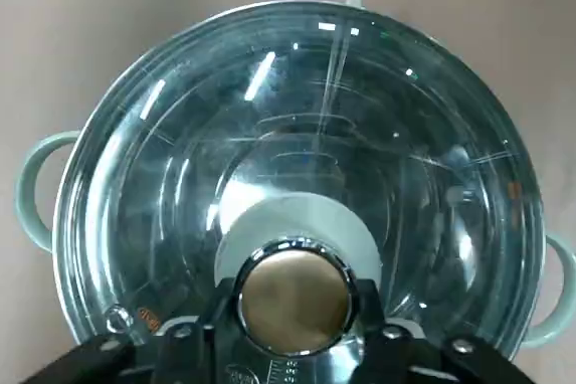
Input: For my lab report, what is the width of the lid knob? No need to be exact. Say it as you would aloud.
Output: thirty-seven millimetres
